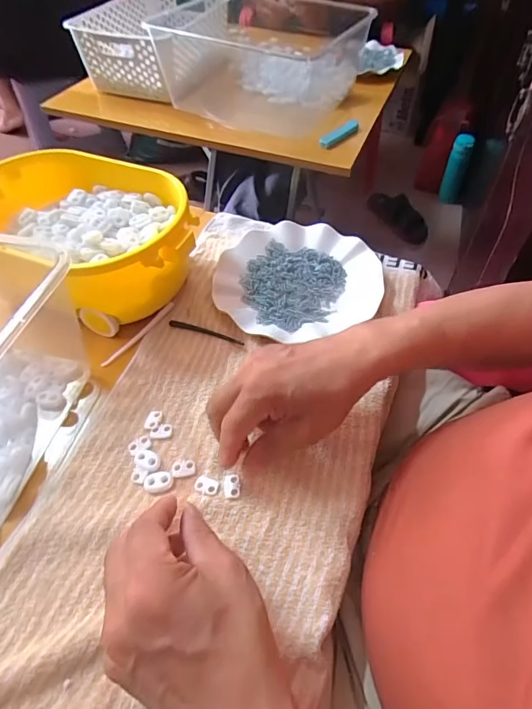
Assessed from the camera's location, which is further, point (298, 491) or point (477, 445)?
point (298, 491)

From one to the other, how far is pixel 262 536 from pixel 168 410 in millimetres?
139

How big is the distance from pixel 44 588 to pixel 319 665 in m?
0.196

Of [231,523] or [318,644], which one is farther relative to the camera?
[231,523]

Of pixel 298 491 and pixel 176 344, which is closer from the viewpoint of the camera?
pixel 298 491

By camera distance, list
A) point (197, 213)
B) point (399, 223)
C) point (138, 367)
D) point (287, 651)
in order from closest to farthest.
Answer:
point (287, 651) < point (138, 367) < point (197, 213) < point (399, 223)

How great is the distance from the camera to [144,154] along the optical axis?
5.069 ft

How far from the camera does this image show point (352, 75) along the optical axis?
0.804 m

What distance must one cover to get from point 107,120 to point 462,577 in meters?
0.859

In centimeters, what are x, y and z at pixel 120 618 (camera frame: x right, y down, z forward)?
(-7.2, 13.0, 23.3)

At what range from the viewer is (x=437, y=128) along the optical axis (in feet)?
4.510

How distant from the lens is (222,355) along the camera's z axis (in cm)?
43.5

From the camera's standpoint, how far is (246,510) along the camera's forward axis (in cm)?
34.9

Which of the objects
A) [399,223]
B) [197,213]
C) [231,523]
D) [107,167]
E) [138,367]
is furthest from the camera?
[399,223]

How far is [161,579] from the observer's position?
23.6 cm

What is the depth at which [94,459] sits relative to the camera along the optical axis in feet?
1.241

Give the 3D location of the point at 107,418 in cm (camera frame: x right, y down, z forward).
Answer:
(-14.0, 5.4, 40.0)

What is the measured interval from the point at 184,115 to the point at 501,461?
2.436ft

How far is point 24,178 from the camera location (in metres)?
0.483

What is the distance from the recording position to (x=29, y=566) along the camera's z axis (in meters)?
0.336

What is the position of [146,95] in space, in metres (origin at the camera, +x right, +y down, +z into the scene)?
(-0.223, -0.491, 0.781)

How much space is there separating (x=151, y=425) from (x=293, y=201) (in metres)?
1.112

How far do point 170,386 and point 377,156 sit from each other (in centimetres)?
147.1
